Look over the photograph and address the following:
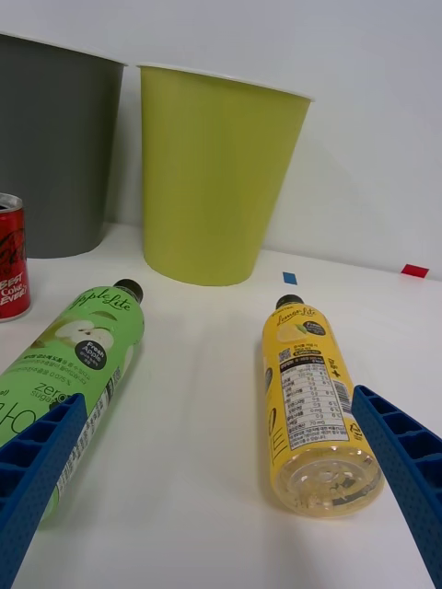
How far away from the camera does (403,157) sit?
0.534 metres

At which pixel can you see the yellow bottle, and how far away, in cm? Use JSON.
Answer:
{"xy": [308, 405], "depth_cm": 21.5}

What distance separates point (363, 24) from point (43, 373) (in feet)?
1.781

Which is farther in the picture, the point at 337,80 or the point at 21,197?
the point at 337,80

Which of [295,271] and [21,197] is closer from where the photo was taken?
[21,197]

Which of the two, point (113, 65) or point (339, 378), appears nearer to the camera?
point (339, 378)

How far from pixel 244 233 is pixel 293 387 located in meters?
0.244

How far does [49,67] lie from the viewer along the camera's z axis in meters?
0.335

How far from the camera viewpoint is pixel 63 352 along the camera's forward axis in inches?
8.30

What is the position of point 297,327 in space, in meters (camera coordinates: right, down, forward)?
(0.062, 0.025, 0.289)

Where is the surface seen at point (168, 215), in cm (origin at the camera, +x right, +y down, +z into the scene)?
(-5.9, -9.2, 41.9)

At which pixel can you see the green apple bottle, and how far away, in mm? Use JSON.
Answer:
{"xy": [78, 369], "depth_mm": 208}

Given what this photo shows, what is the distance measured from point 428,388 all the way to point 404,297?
0.719ft

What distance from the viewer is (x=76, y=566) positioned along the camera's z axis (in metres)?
0.174

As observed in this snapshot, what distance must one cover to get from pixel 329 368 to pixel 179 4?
482 mm

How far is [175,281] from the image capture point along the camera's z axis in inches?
17.95

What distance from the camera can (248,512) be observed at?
21.3 cm

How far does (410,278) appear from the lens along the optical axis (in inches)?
24.35

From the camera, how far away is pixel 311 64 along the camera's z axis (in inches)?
18.82
